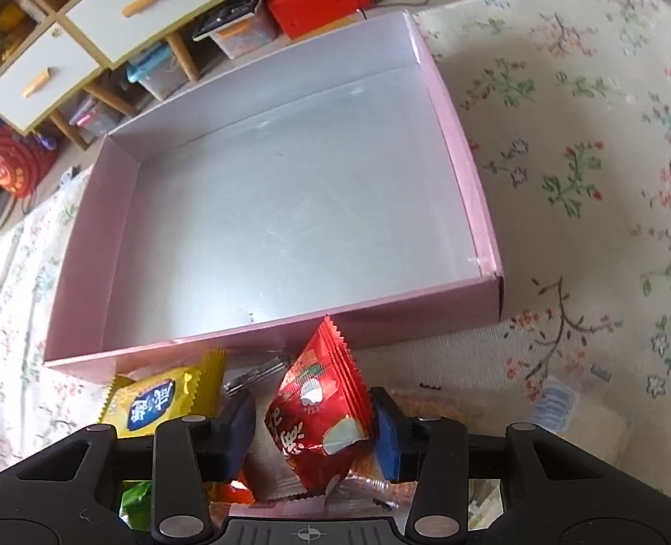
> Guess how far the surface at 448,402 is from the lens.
174 mm.
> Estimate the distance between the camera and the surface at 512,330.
178 mm.
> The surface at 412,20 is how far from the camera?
230 mm.
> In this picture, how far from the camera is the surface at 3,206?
1289 mm.
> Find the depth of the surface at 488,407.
167 mm.
